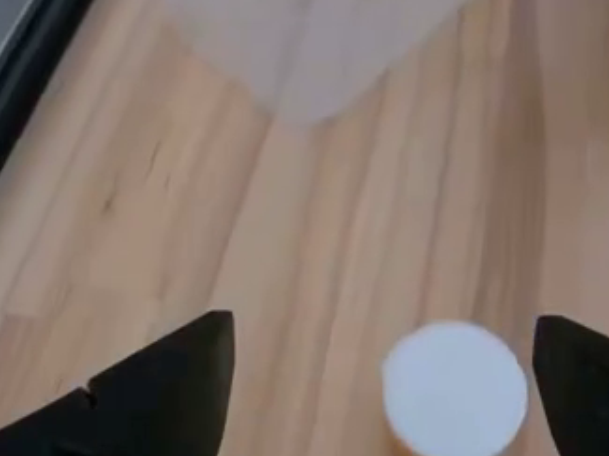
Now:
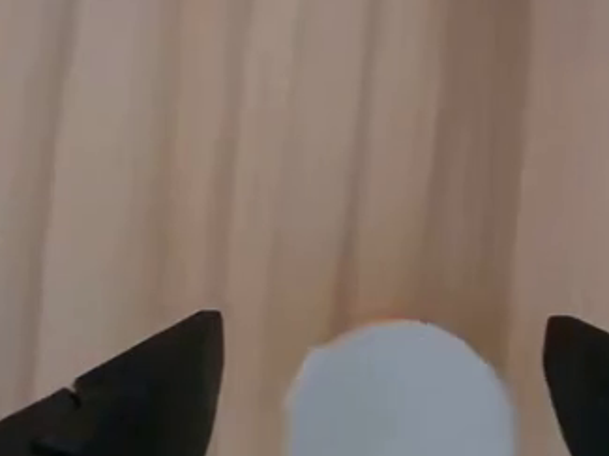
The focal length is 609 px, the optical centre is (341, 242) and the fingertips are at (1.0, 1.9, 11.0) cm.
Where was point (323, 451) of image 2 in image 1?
[408, 392]
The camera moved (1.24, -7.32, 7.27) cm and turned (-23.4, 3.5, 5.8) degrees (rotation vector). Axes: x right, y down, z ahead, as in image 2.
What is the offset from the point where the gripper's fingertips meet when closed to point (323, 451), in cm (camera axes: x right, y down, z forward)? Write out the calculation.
Match in image 1: (408, 392)
Lens distortion: small
Without the rotation = (408, 392) rotated by (23.4, -3.5, -5.8) degrees = (371, 134)
Shift in y = 134 - 451 = -317 px
Pixels from centre = 134 - 242 = -108 px
Depth = (focal length × move down - pixels from centre × move ahead) / shift = (609 × (-7.32) - (-108) × 7.27) / (-317) = (-4457.88 - (-785.16)) / (-317) = -3672.72 / (-317) = 11.6 cm
Right of the camera = (x - centre x) × depth / focal length = (323 - 341) × 11.6 / 609 = -0.3 cm
Down from the camera = (y - centre y) × depth / focal length = (451 - 242) × 11.6 / 609 = 4.0 cm
From the fingertips = (right, down, depth) - fingertips = (-0.3, 4.0, 11.6) - (1.0, 1.9, 11.0) = (-1.3, 2.1, 0.6) cm
Between the fingers? no
